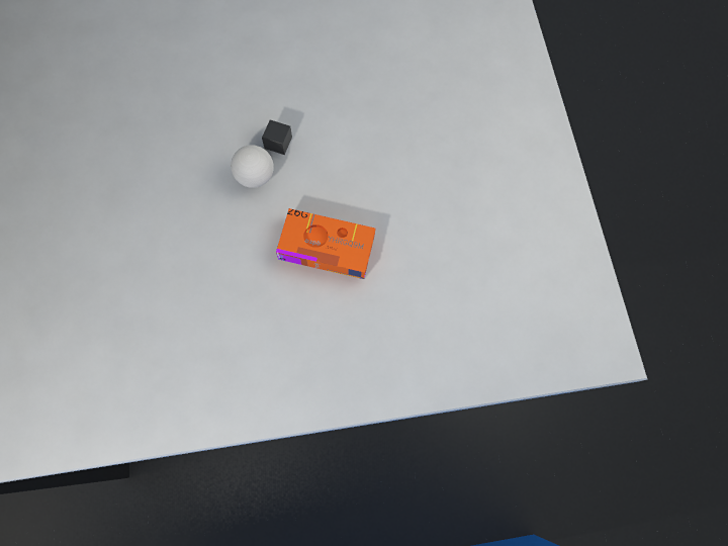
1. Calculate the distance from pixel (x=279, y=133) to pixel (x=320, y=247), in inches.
6.9
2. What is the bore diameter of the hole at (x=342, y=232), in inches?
0.6
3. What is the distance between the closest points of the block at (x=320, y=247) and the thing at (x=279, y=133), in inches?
3.8
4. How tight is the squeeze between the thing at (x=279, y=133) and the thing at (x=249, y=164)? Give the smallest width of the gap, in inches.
0.7
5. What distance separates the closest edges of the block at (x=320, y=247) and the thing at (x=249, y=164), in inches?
2.0
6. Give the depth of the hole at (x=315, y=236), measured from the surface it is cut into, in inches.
0.3
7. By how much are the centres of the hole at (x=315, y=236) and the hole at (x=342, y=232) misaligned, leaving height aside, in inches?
1.4
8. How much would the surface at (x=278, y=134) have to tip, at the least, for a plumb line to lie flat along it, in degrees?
89
